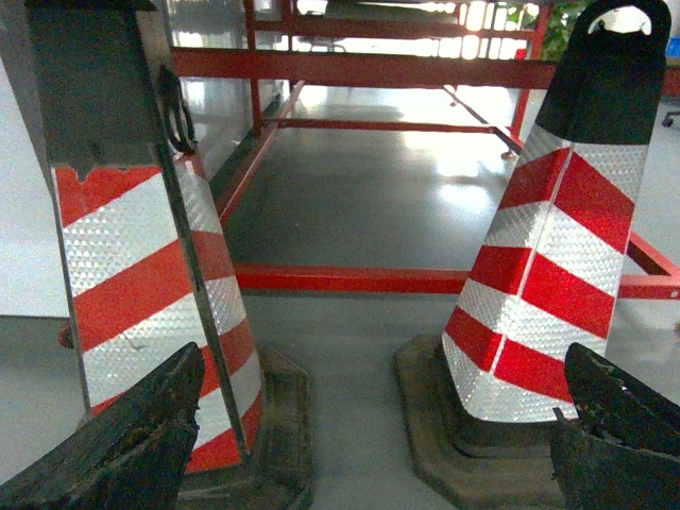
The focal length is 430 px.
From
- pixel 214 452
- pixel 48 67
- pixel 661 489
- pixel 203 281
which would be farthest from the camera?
pixel 214 452

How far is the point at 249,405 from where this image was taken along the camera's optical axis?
0.610 metres

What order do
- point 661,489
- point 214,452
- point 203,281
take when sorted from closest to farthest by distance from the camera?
1. point 661,489
2. point 203,281
3. point 214,452

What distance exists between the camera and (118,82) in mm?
375

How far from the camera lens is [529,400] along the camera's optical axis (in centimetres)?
64.5

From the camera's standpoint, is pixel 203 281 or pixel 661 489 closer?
pixel 661 489

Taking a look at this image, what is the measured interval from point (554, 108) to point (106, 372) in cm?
61.7

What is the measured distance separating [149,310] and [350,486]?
16.65 inches

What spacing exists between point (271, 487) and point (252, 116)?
6.103 feet

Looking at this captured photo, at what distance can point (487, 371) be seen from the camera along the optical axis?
2.061ft

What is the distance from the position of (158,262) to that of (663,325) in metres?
1.129

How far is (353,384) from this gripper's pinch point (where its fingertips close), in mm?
779

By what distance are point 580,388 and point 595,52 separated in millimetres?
506

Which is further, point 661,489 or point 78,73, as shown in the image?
point 78,73

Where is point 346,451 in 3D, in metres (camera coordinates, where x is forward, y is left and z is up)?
(0.725, 0.006, -0.315)

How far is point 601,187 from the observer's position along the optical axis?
516 mm

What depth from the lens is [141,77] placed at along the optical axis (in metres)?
0.377

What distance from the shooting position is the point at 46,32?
1.163 ft

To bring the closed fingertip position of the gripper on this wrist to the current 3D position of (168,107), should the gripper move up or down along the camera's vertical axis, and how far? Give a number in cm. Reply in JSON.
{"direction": "up", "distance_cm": 17.4}

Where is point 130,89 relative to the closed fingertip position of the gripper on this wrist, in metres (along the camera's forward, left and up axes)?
(0.279, 0.204, 0.179)

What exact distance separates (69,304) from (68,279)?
28 millimetres

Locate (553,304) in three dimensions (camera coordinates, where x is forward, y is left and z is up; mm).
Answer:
(579, -274, -53)

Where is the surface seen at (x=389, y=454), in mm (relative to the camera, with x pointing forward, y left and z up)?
(719, -66, -318)

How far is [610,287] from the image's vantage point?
57.4 centimetres

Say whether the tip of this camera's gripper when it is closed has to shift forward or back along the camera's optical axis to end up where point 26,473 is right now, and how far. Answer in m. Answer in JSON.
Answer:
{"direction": "back", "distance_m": 0.030}

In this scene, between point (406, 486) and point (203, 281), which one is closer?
point (203, 281)

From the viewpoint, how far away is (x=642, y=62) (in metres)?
0.464
